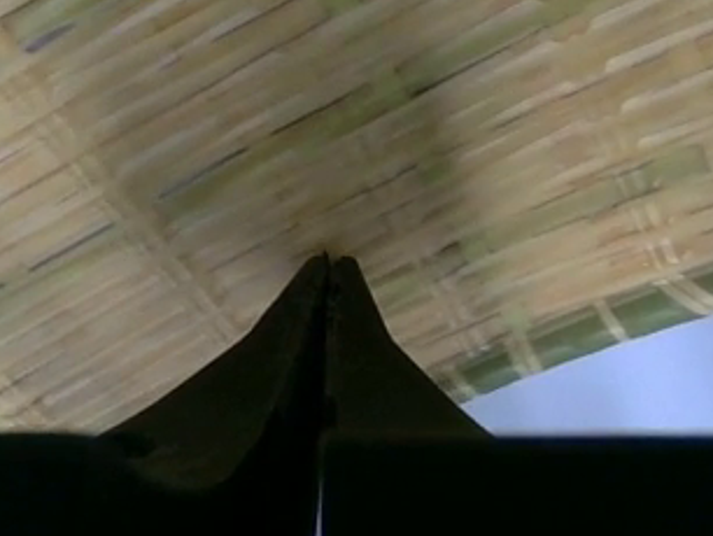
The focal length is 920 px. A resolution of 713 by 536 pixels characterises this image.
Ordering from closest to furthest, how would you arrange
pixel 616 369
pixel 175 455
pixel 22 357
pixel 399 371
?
pixel 175 455 → pixel 399 371 → pixel 22 357 → pixel 616 369

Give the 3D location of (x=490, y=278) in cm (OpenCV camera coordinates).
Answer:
(2.4, 0.2, 16.4)

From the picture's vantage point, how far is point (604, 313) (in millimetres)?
173

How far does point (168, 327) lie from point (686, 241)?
9.4 cm

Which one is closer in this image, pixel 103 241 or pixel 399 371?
pixel 399 371

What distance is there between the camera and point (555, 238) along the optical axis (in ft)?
0.53

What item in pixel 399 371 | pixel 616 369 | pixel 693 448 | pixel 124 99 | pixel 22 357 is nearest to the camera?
pixel 693 448

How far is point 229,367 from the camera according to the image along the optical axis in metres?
0.10

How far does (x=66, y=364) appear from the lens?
6.40 inches

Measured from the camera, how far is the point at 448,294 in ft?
0.54

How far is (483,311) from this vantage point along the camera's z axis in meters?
0.17

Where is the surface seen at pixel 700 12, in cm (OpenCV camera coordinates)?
(5.5, -4.0, 14.1)

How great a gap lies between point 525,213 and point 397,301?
1.07 inches

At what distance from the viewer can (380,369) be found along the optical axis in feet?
0.32

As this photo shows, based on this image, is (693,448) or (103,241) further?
(103,241)

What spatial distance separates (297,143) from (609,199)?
56 mm

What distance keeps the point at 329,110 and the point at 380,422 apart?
0.07m

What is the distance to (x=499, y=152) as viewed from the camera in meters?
0.15

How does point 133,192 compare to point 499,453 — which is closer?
point 499,453

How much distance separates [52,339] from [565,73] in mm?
97

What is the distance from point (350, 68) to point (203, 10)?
2.4cm

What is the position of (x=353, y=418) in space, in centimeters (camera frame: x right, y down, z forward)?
(0.0, 1.3, 8.5)

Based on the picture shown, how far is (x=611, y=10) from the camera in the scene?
0.14 metres
